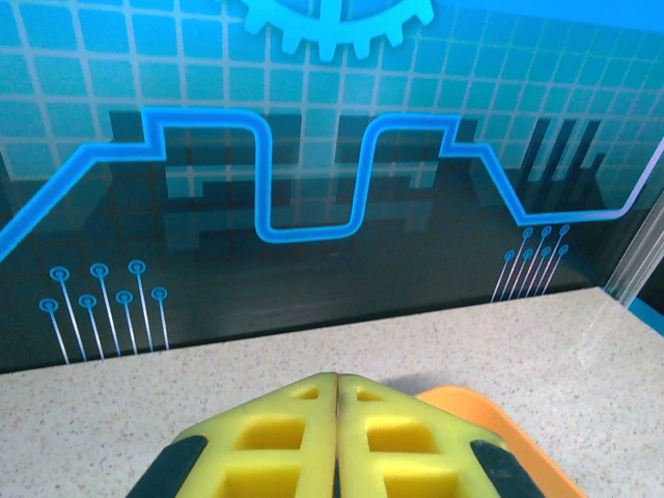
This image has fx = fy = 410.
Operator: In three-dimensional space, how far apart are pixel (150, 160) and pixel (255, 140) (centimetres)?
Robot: 10.1 centimetres
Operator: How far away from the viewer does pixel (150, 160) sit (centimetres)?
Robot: 38.2 centimetres
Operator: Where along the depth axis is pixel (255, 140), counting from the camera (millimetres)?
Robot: 404 millimetres
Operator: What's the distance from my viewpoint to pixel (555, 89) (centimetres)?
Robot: 48.2 centimetres
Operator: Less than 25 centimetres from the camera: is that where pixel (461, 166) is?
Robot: no
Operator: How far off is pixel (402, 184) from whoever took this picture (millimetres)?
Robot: 488 millimetres
